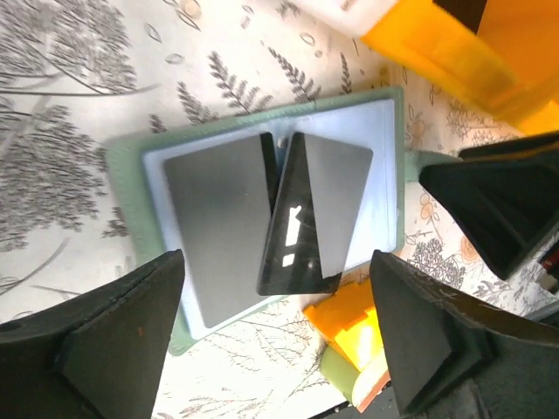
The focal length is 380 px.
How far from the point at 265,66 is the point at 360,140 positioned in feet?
0.208

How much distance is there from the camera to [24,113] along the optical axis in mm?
133

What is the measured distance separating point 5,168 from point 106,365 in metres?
0.092

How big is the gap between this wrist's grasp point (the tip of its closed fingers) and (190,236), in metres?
0.049

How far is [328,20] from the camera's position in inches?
6.11

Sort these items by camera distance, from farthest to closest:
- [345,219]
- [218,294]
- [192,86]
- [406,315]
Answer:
[345,219] > [218,294] > [192,86] > [406,315]

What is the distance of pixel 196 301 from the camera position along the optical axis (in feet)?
0.595

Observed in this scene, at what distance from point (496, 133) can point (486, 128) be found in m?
0.015

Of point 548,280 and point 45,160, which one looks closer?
point 45,160

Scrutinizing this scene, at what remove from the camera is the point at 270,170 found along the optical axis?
7.31 inches

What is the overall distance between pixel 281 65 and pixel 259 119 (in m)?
0.029

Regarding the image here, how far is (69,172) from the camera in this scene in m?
0.145

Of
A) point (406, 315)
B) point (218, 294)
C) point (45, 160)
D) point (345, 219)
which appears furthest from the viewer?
point (345, 219)

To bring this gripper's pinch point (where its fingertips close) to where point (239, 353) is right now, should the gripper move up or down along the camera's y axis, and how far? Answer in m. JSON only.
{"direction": "down", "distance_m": 0.061}

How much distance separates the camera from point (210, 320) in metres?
0.188

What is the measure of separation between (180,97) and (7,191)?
2.90 inches

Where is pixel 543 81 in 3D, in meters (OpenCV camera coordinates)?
(0.146, -0.071, 0.204)

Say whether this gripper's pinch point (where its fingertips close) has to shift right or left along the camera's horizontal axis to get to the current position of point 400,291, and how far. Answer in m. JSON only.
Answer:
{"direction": "right", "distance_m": 0.037}

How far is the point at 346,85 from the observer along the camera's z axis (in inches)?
7.98

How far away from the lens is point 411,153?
0.798ft

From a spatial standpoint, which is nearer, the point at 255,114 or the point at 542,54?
the point at 255,114

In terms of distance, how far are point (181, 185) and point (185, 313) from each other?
0.062 m

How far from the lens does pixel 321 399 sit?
0.843ft

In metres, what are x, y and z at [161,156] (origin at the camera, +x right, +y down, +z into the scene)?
(-0.050, -0.022, 0.161)

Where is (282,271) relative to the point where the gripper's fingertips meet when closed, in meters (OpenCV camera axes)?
(0.002, 0.013, 0.050)

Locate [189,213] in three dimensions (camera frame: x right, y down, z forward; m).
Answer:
(-0.041, 0.002, 0.171)
